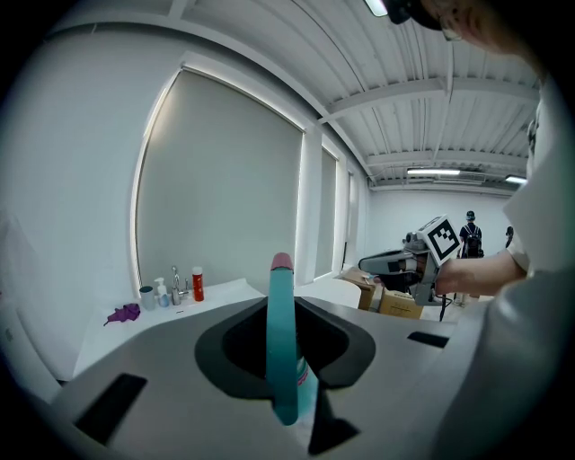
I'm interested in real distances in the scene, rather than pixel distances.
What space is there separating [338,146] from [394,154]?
134.0 cm

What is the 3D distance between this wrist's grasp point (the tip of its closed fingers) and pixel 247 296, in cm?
91.4

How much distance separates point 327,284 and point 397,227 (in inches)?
120.50

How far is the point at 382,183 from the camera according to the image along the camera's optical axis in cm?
334.4

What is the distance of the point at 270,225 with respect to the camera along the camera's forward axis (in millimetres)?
1310

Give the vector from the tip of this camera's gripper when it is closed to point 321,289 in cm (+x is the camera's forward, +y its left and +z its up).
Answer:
(131.9, -38.3, -61.2)

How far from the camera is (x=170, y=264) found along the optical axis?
2.348ft

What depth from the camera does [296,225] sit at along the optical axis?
160.1 centimetres

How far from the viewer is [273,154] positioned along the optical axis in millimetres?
1232

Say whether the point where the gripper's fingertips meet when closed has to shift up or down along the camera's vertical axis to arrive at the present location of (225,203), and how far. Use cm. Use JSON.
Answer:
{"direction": "up", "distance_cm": 26.0}

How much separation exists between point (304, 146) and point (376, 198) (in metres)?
3.030

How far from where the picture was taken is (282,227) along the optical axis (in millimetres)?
1431

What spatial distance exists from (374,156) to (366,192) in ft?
3.338

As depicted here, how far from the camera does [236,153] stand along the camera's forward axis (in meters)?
0.971

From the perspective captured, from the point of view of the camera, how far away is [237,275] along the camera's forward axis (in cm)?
109.7

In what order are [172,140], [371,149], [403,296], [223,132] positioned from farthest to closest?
1. [371,149]
2. [403,296]
3. [223,132]
4. [172,140]

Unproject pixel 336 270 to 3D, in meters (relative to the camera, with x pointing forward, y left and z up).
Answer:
(2.283, -0.892, -0.718)

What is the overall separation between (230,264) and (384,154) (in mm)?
3246

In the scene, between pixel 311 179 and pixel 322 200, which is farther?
pixel 322 200

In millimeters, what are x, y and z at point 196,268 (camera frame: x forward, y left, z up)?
(676, 512, -214)

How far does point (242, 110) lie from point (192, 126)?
47.4 centimetres

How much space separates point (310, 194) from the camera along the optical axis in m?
1.474

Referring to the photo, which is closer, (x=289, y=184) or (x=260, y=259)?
(x=260, y=259)

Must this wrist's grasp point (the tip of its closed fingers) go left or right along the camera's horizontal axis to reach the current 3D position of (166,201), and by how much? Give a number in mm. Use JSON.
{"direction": "left", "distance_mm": 752}

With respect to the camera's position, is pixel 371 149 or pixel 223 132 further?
pixel 371 149

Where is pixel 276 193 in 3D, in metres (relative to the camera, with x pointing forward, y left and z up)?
(1.320, 0.101, 0.370)

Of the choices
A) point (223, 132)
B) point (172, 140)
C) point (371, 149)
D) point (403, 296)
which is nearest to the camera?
point (172, 140)
